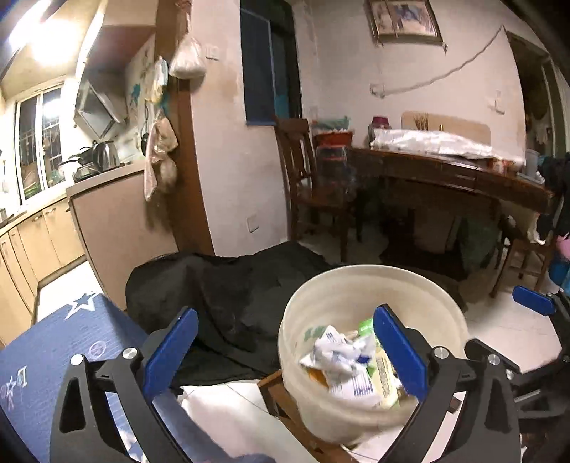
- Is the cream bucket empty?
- No, it has wrappers in it.
- For this image, determine the depth of the cream plastic bucket near column 374, row 285.
- about 0.338 meters
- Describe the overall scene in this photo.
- The photo shows the inside of a home, with a kitchen area on the left and a cluttered dark wooden table and chairs on the right. In the foreground, black robotic grippers with blue pads are near a cream bucket and a blue surface with white stars. A black cloth is draped behind them, and the floor is tiled in white.
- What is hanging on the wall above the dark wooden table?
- A framed picture hangs on the wall above the table.
- I'm trying to tell which is farther from the camera, the wooden chair near column 306, row 171 or the black garment near column 232, row 285.
- the wooden chair
